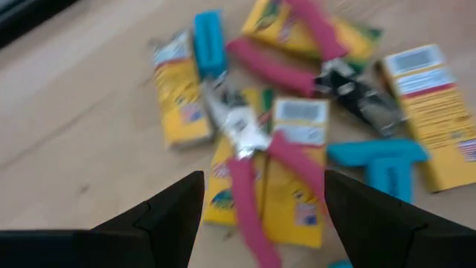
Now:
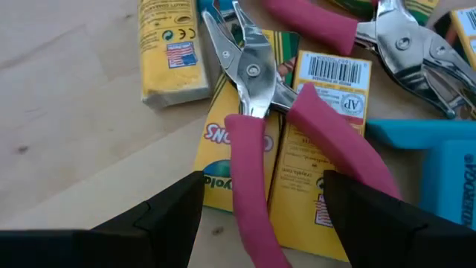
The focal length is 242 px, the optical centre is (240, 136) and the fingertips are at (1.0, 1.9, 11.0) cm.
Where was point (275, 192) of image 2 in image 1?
[266, 205]
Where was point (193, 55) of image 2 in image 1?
[199, 112]
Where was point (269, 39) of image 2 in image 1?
[250, 97]
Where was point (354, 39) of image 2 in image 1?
[311, 89]
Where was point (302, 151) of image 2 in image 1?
[283, 174]
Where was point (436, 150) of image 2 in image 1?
[369, 165]
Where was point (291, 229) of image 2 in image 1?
[279, 229]
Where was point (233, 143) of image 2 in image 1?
[232, 176]
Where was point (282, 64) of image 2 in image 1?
[263, 114]
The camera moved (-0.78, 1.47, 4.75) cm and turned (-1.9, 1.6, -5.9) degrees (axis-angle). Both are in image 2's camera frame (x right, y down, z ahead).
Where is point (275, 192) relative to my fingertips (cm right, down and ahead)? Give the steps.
Match in image 1: (266, 205)
Lens distortion: small
Corrected for the turn = (266, 205) rotated by (1.9, -1.6, 5.9) degrees = (252, 198)
Shift in x = 252 - 275 = -23 px
Pixels from centre = 252 - 240 = 12 px
Depth = (focal length · move right - pixels from centre · move ahead) / shift = (242 · (-0.78) - 12 · 4.75) / (-23) = (-188.76 - 57) / (-23) = -245.76 / (-23) = 10.7 cm
Right of the camera = (x - centre x) · depth / focal length = (275 - 240) · 10.7 / 242 = 1.5 cm
Down from the camera = (y - centre y) · depth / focal length = (192 - 136) · 10.7 / 242 = 2.5 cm
From the fingertips = (right, down, depth) - fingertips = (1.5, 2.5, 10.7) - (1.0, 1.9, 11.0) = (0.5, 0.6, -0.3) cm
Would closing now pinch that exact spot? yes
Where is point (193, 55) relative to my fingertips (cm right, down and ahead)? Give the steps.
Match in image 1: (199, 112)
Lens distortion: small
Corrected for the turn = (199, 112) rotated by (1.9, -1.6, 5.9) degrees = (195, 99)
Shift in y = 99 - 55 = 44 px
Pixels from centre = 99 - 136 = -37 px
Depth = (focal length · move down - pixels from centre · move ahead) / shift = (242 · 1.47 - (-37) · 4.75) / 44 = (355.74 - (-175.75)) / 44 = 531.49 / 44 = 12.1 cm
Right of the camera = (x - centre x) · depth / focal length = (193 - 240) · 12.1 / 242 = -2.3 cm
Down from the camera = (y - centre y) · depth / focal length = (55 - 136) · 12.1 / 242 = -4.0 cm
From the fingertips = (right, down, depth) - fingertips = (-2.3, -4.0, 12.1) - (1.0, 1.9, 11.0) = (-3.3, -5.9, 1.1) cm
Would closing now pinch that exact spot? no
